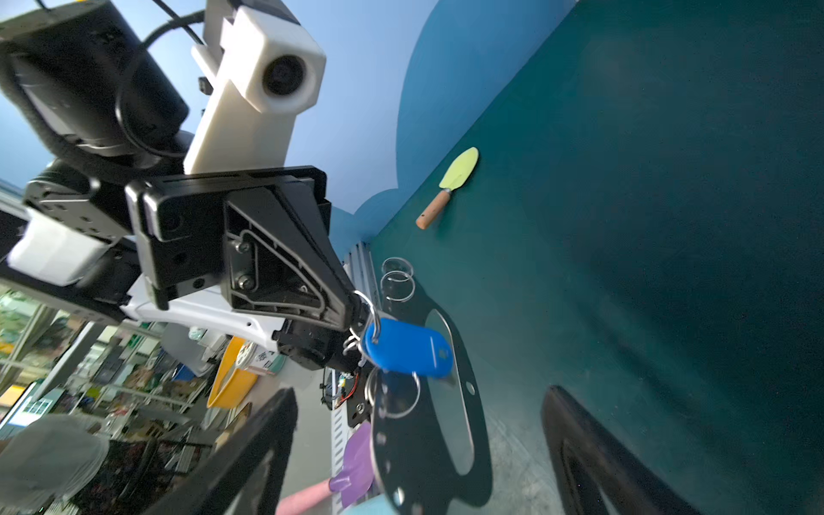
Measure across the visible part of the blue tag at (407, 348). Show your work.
Actual size ≈ 1.9 cm
Opposite edges: (402, 372), (414, 325)
Size in pixels = √((414 - 402)² + (372 - 325)²) = 49 px
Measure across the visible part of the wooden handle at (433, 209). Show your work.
Actual size ≈ 8.9 cm
Opposite edges: (419, 227), (449, 191)
Size in pixels = √((449 - 419)² + (227 - 191)²) = 47 px
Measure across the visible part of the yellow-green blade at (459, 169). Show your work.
Actual size ≈ 9.5 cm
Opposite edges: (447, 188), (475, 147)
Size in pixels = √((475 - 447)² + (188 - 147)²) = 50 px
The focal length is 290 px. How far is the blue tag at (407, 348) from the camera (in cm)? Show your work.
Distance from the camera = focal length × actual size / size in pixels = 290 × 1.9 / 49 = 11.2 cm
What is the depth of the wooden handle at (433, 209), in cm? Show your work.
Distance from the camera = focal length × actual size / size in pixels = 290 × 8.9 / 47 = 54.9 cm
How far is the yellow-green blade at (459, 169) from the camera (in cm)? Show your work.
Distance from the camera = focal length × actual size / size in pixels = 290 × 9.5 / 50 = 55.1 cm
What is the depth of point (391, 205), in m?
0.741
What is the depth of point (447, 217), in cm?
53.6
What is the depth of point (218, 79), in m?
0.126
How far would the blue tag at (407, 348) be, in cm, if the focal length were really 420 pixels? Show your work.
Distance from the camera = focal length × actual size / size in pixels = 420 × 1.9 / 49 = 16.3 cm
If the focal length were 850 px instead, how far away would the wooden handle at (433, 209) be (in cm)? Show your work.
Distance from the camera = focal length × actual size / size in pixels = 850 × 8.9 / 47 = 161.0 cm
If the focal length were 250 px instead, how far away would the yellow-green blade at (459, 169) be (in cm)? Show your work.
Distance from the camera = focal length × actual size / size in pixels = 250 × 9.5 / 50 = 47.5 cm
